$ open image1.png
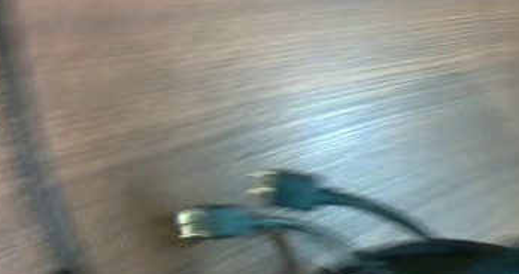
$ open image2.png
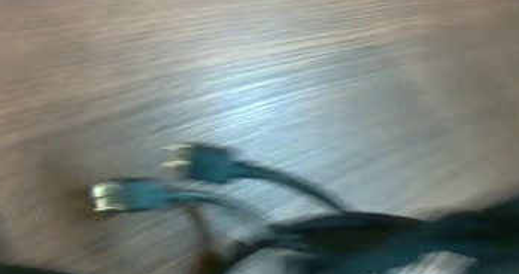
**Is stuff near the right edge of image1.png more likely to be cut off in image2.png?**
no

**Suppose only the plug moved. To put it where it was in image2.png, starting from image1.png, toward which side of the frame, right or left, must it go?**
left

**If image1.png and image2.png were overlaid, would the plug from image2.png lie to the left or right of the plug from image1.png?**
left

